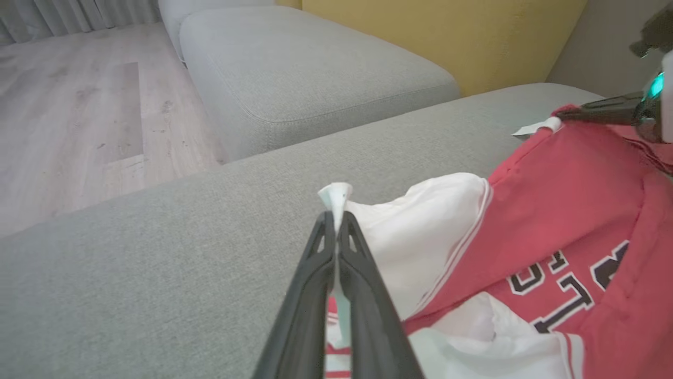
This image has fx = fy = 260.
Q: what depth is the surface at column 523, row 170 at
A rough figure will do.
A: roughly 250 mm
Q: what depth is the yellow backrest at column 446, row 31 at
A rough figure will do.
A: roughly 673 mm
Q: what depth is the surface at column 132, row 236 at
A rough figure will do.
A: roughly 226 mm
